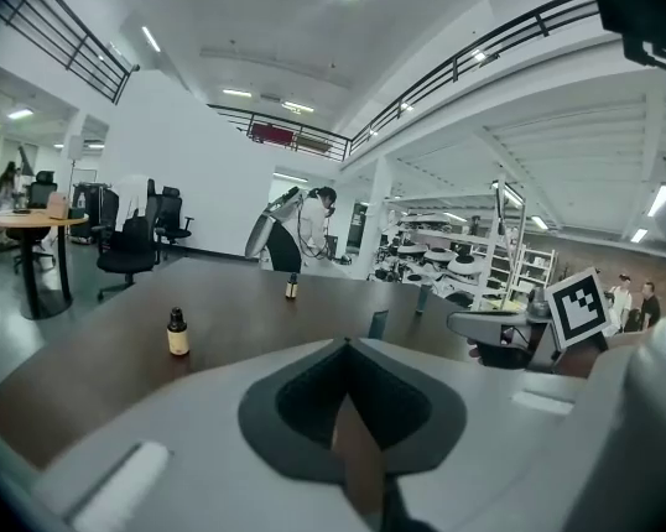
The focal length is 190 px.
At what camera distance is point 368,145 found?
3211mm

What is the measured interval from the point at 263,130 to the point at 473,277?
5.793 metres

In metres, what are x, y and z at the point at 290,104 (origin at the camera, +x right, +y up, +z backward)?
(-1.839, 6.452, -5.936)

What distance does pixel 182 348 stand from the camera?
9.19 inches

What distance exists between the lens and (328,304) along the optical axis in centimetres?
56.2

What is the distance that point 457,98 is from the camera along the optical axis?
129.5 centimetres

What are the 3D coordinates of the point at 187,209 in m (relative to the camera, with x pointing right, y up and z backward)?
(-2.713, 0.990, -2.925)

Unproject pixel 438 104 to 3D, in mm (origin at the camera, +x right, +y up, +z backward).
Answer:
(1182, 1826, -1483)

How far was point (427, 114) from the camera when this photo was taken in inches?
68.58

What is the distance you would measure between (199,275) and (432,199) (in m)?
2.312

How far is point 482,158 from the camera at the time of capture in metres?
2.223

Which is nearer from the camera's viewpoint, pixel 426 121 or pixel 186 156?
pixel 426 121

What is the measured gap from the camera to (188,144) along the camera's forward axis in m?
2.579

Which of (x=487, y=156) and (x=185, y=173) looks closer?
(x=487, y=156)

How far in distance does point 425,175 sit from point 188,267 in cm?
445.0

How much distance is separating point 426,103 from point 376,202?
1.643 meters

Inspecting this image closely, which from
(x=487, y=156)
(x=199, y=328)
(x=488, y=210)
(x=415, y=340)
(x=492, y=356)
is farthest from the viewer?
(x=487, y=156)

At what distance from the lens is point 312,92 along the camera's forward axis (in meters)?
5.283

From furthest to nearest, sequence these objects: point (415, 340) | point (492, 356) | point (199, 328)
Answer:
point (415, 340)
point (199, 328)
point (492, 356)

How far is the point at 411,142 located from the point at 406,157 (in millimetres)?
1116

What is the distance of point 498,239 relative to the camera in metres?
1.221

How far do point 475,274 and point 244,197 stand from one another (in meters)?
3.772
